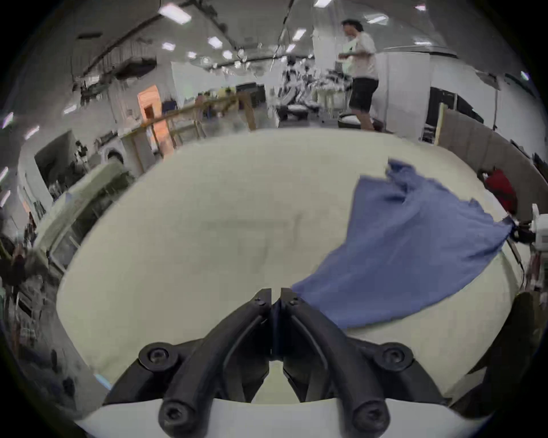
### Camera-to-pixel (165, 236) range?
Approximately 12.1 inches.

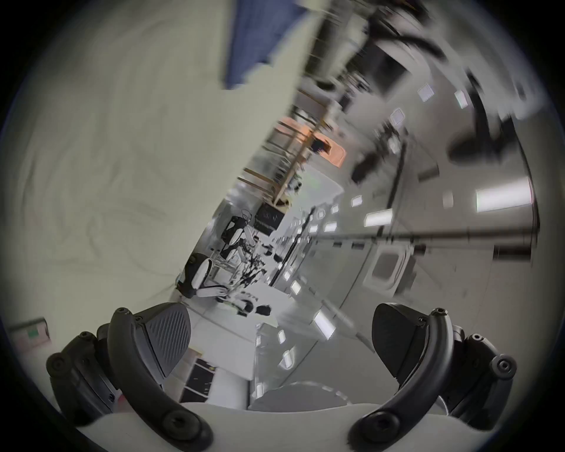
### Camera-to-pixel (140, 245) range?
Approximately 16.9 inches.

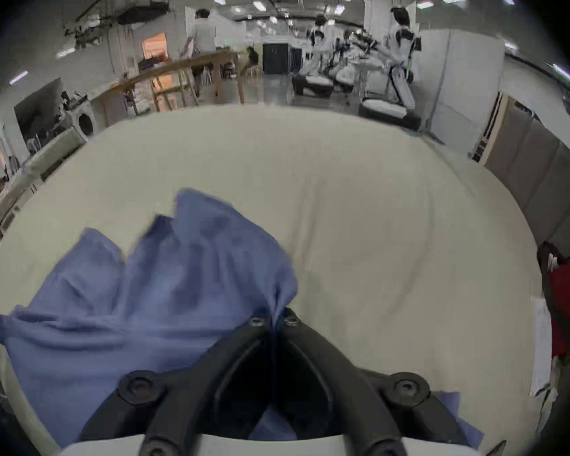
### Camera-to-pixel (189, 114) range?
Approximately 22.9 inches.

